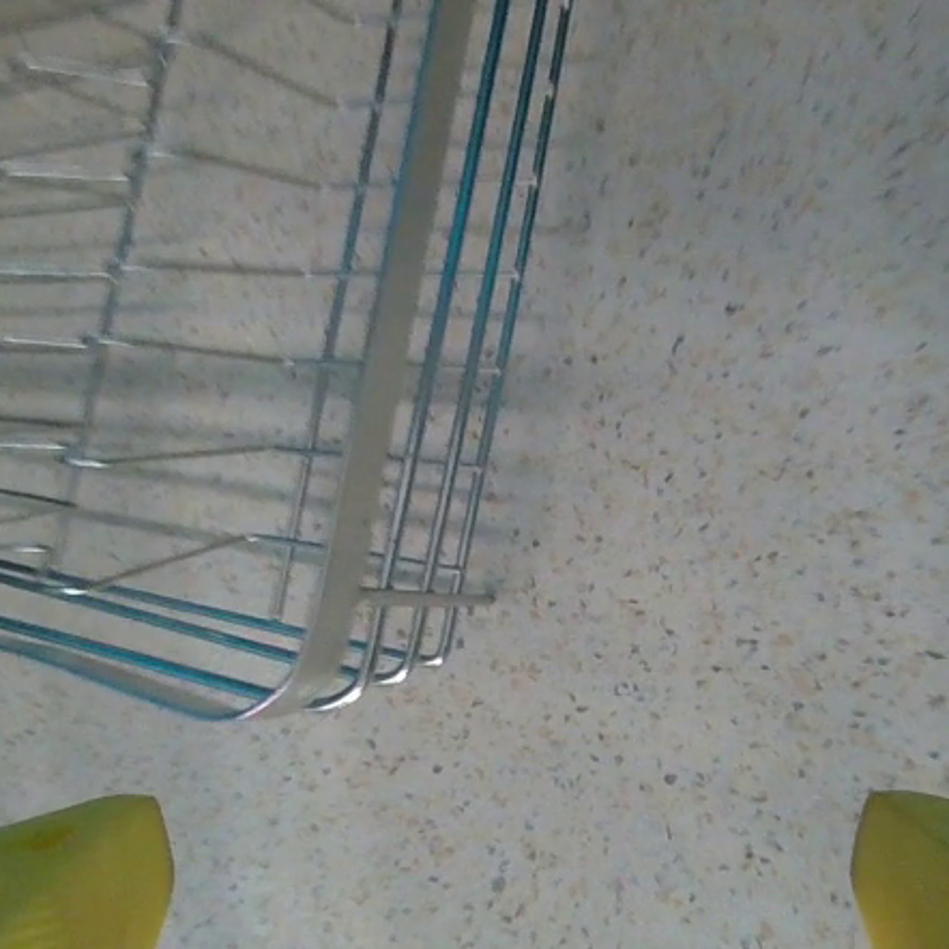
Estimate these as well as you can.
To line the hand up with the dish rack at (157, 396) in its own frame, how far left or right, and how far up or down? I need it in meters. You'd move 0.142 meters to the left and 0.033 meters down.
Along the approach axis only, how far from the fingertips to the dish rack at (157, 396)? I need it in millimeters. 263 millimeters more.
